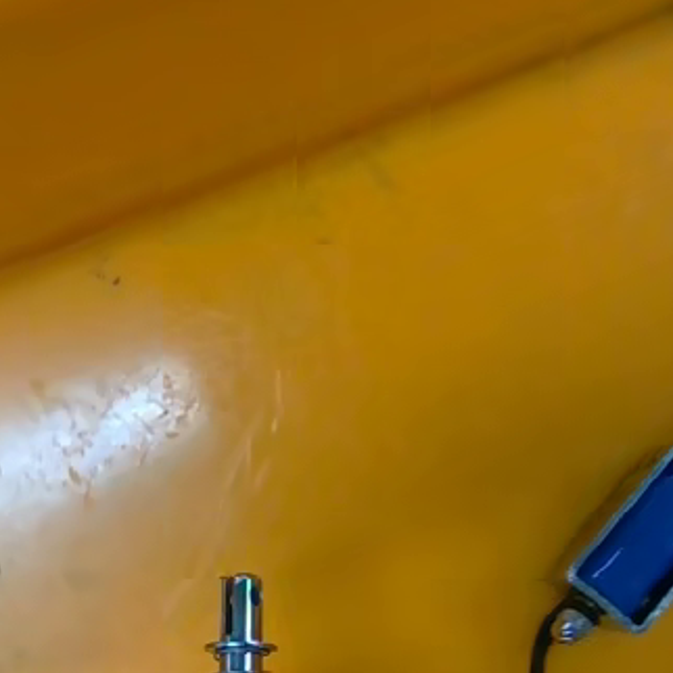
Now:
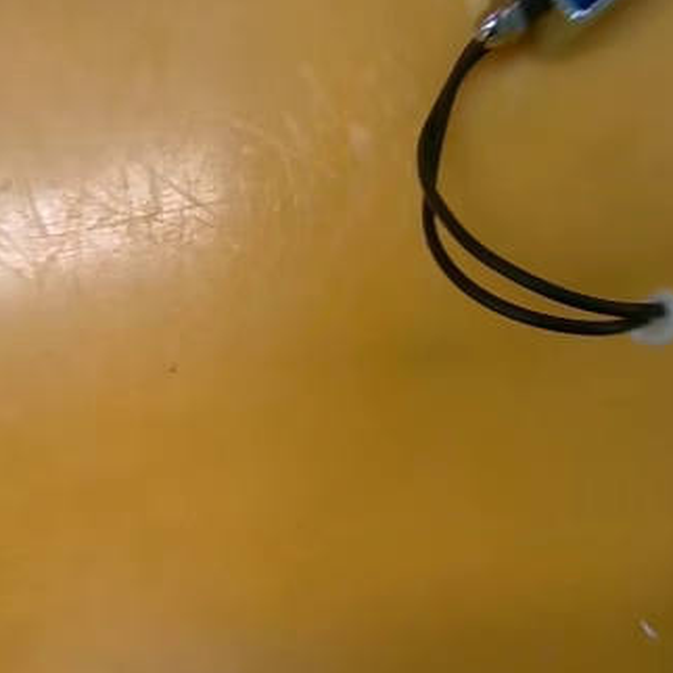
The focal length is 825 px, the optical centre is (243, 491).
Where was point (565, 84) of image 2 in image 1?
[622, 642]
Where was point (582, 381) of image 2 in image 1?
out of view
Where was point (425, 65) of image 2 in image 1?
[509, 646]
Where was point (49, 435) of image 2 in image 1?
out of view
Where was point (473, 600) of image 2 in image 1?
out of view
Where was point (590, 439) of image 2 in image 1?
out of view
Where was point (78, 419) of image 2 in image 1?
out of view
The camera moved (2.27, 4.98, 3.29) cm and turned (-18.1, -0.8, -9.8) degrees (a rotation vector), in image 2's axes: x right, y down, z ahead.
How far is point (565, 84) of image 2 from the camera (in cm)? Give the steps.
In image 1: (622, 642)
Lens distortion: small
Corrected for the turn = (622, 642) rotated by (18.1, 0.8, 9.8) degrees = (620, 443)
Disparity in y = 443 − 84 = 359 px
Pixels from centre = 443 − 491 = -48 px
Depth = (focal length × move down − pixels from centre × move ahead) / disparity = (825 × 4.98 − (-48) × 3.29) / 359 = (4108.5 − (-157.92)) / 359 = 4266.42 / 359 = 11.9 cm
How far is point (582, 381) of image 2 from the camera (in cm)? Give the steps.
In image 1: out of view, so can't triangulate
Depth by eye ≈ 12.8 cm
